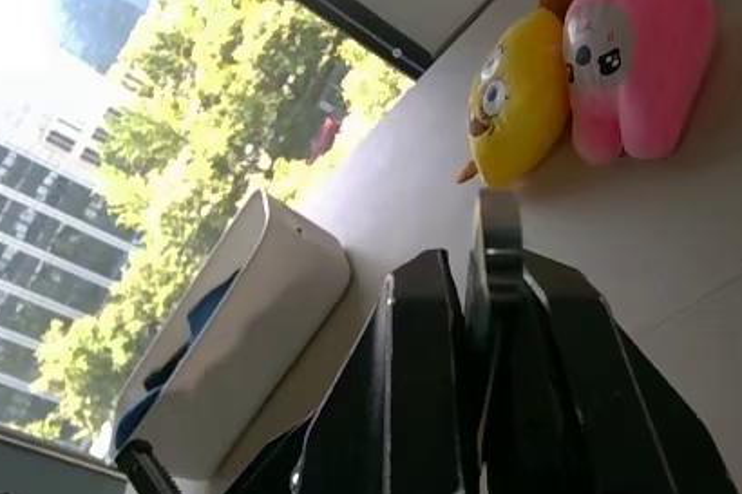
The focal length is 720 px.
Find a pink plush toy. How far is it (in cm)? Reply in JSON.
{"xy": [637, 35], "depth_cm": 33.5}
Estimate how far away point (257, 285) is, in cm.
55.5
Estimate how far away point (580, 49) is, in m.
0.367
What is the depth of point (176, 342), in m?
0.651
